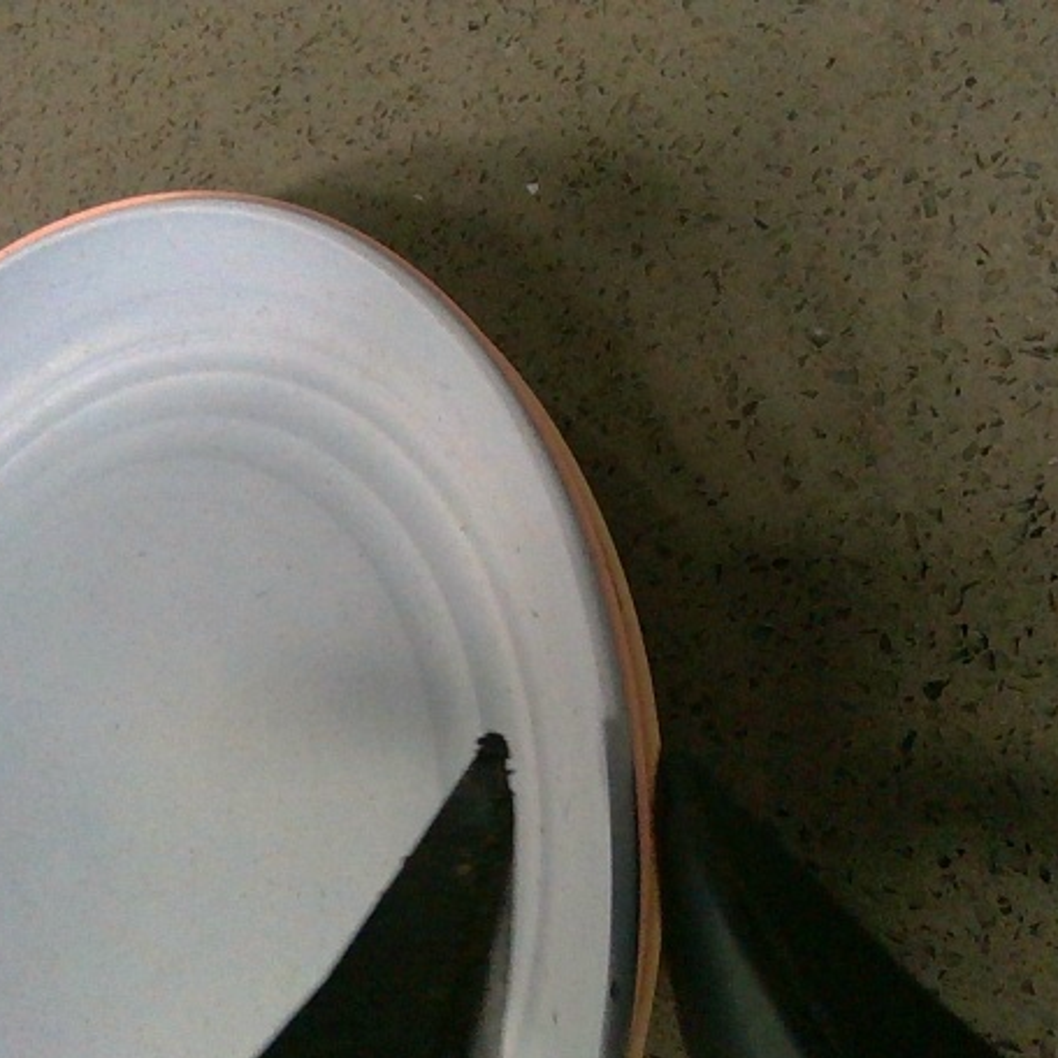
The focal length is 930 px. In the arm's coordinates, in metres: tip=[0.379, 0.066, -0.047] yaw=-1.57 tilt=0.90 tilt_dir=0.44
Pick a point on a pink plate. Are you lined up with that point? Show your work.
Pink plate: pixel (609, 581)
Where the gripper would land if lowered straight down: (573, 777)
Gap right in the image ≈ 0.003 m
Gap up in the image ≈ 0.023 m
Image right, in the arm's axes = (cos(yaw), sin(yaw)) = (cos(-1.57), sin(-1.57)) = (0.001, -1.000)
Image up, in the arm's axes = (-sin(yaw), cos(yaw)) = (1.000, 0.001)
Move = gap right × image right + gap up × image up = 0.003 × (0.001, -1.000) + 0.023 × (1.000, 0.001) = (0.023, -0.003) m
New position = tip + move = (0.379, 0.066) + (0.023, -0.003) = (0.402, 0.063) m
Length of the move = √(0.023² + (-0.003)²) = 0.023 m
Lined up (within 0.02 m)? 0.023 ≥ 0.02, so no
